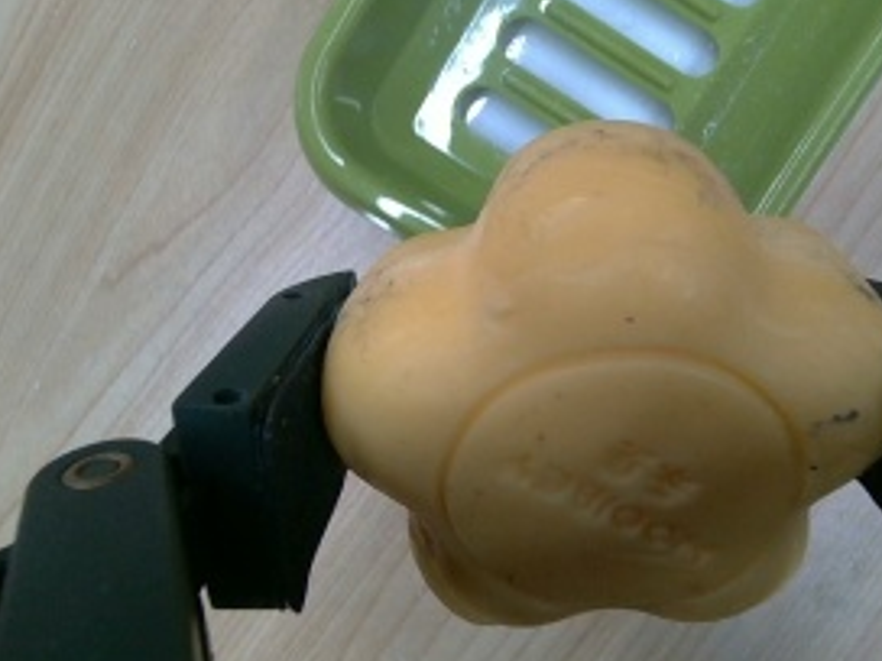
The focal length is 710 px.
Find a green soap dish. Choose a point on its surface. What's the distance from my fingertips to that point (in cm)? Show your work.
Where the fingertips would meet: pixel (582, 358), depth: about 11.4 cm
Green soap dish: pixel (715, 30), depth: about 14.8 cm
Forward = object depth - fingertip depth = 14.8 - 11.4 = 3.4 cm
Right of the fingertips: about 3.1 cm
Down from the fingertips: about -6.7 cm
Total distance = sqrt(forward^2 + right^2 + down^2) = sqrt(3.4^2 + 3.1^2 + (-6.7)^2) = 8.1 cm
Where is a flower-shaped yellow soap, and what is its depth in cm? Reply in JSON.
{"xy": [620, 374], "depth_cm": 5.5}
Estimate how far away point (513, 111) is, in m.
0.15
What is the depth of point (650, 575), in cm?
6.6
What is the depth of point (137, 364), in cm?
16.9
